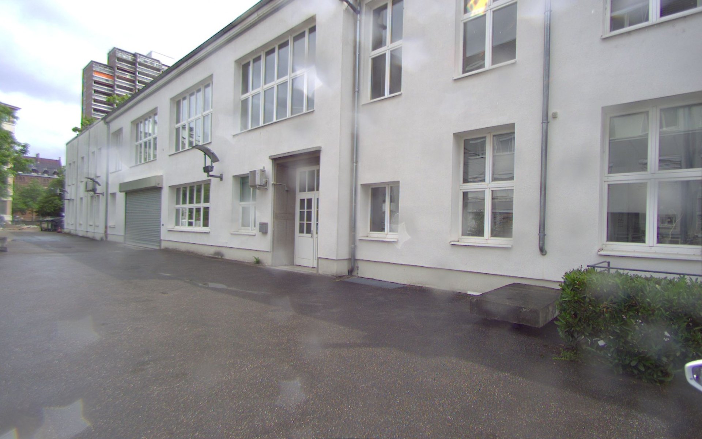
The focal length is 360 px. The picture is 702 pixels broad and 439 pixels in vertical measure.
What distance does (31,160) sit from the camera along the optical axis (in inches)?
1751

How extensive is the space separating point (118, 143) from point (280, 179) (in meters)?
19.5

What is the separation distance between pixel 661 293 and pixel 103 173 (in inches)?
1237

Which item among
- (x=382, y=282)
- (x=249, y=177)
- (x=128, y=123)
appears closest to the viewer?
(x=382, y=282)

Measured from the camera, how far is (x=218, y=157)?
14474 millimetres

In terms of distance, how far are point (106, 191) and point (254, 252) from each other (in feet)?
66.0

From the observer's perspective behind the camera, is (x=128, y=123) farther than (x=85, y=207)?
No

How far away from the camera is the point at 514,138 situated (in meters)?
7.17

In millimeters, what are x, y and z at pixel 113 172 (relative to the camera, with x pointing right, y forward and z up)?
(-16731, 25058, 3354)

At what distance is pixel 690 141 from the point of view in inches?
268

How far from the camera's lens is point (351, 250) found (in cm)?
1002

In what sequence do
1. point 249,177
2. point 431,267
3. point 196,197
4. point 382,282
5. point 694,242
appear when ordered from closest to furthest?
point 694,242 → point 431,267 → point 382,282 → point 249,177 → point 196,197

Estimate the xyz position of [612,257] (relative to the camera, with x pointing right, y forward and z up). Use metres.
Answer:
(4.37, 6.08, -0.57)

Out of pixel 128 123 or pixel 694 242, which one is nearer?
pixel 694 242

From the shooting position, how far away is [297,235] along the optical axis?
40.4ft

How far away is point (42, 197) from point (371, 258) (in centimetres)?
9453

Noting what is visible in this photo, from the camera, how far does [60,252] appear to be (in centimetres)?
1436

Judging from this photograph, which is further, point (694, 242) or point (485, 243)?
point (485, 243)

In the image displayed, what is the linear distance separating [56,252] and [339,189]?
12299mm

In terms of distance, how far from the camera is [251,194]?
13.4 metres

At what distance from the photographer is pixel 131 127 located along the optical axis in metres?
22.8

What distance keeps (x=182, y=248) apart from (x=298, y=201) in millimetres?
7840

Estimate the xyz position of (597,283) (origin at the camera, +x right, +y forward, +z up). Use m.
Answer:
(2.58, 3.80, -0.62)
